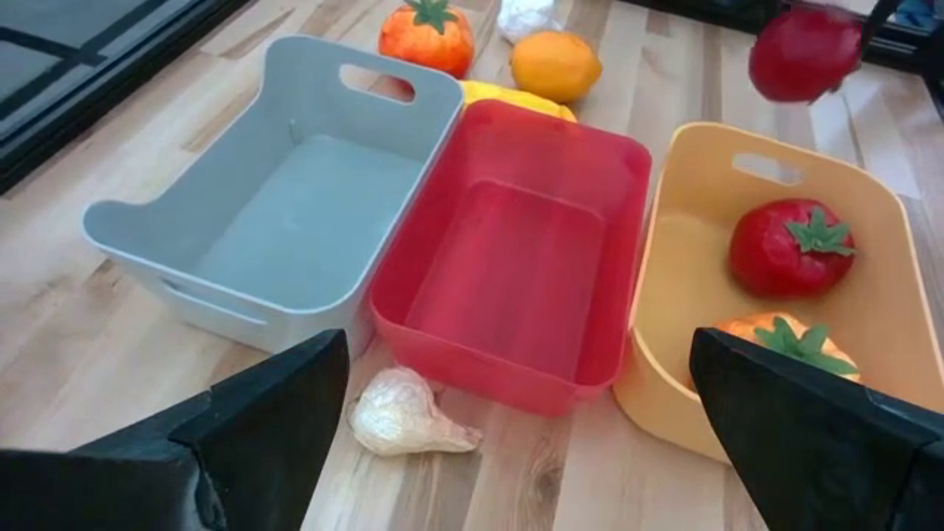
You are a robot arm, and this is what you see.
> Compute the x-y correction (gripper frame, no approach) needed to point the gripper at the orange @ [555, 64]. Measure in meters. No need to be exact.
0.05 meters right and 0.08 meters up
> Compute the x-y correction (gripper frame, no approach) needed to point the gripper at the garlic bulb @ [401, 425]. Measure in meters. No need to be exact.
0.05 meters left and 0.09 meters down
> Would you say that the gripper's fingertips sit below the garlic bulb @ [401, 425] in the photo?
no
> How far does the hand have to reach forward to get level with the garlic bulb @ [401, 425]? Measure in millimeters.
91 millimeters
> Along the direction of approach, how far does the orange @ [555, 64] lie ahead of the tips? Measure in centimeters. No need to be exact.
34 centimeters
